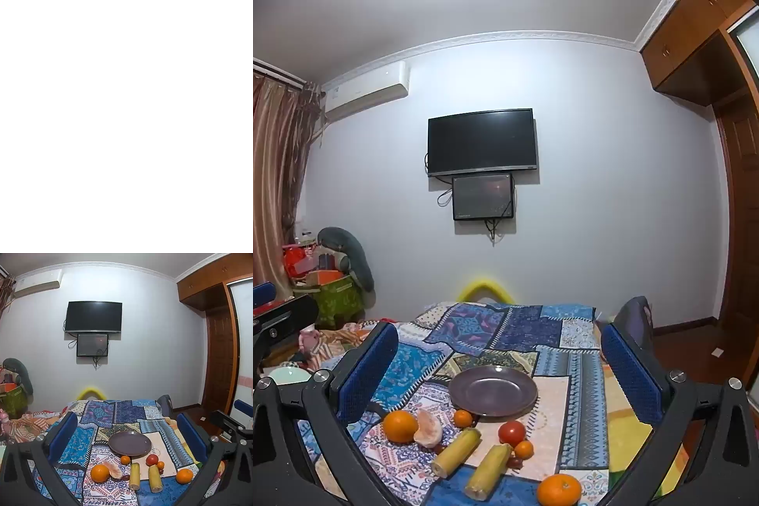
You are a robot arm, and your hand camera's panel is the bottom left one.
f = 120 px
What's the depth to the wall TV @ (93, 316)?
I'd estimate 1.32 m.
What's the depth to the wooden door @ (220, 361)?
I'd estimate 1.61 m.
What's the depth to the red tomato @ (152, 459)?
I'd estimate 0.36 m.
What's the depth to the spot at pixel (88, 346)?
I'd estimate 1.37 m.
What's the depth to the empty dark purple plate @ (130, 443)?
I'd estimate 0.50 m.
What's the depth to the spot at pixel (162, 399)?
I'd estimate 1.69 m.
